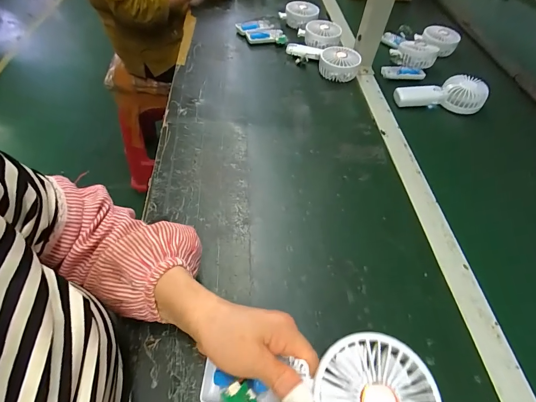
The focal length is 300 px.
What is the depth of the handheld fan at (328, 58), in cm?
66.3
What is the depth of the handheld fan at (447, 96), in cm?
61.5
